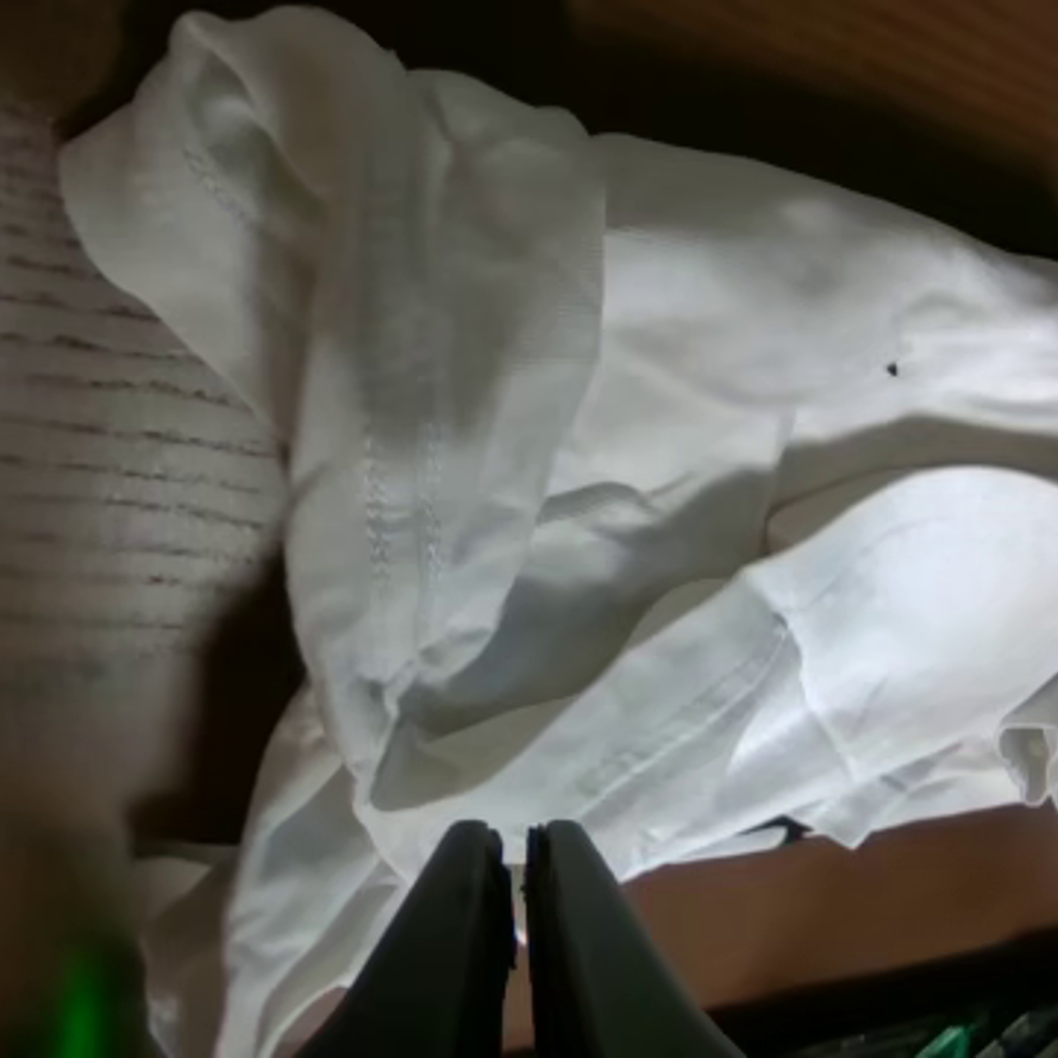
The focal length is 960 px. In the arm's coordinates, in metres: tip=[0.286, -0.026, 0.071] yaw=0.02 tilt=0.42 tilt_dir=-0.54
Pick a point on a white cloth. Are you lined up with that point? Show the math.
White cloth: at (756, 553)
Going straight down, the gripper lands at: (400, 600)
Error right in the image ≈ 0.065 m
Error up in the image ≈ -0.018 m, ignoring height (the point only appears above the landing spot because of the viewpoint)
Image right, in the arm's axes = (cos(yaw), sin(yaw)) = (cos(0.02), sin(0.02)) = (1.000, 0.020)
Image up, in the arm's axes = (-sin(yaw), cos(yaw)) = (-0.020, 1.000)
Move = error right × image right + error up × image up = 0.065 × (1.000, 0.020) + (-0.018) × (-0.020, 1.000) = (0.065, -0.017) m
Target = tip + move = (0.286, -0.026) + (0.065, -0.017) = (0.351, -0.043) m
Distance to move = √(0.065² + (-0.017)²) = 0.067 m
Lined up (within 0.02 m)? 0.067 ≥ 0.02, so no
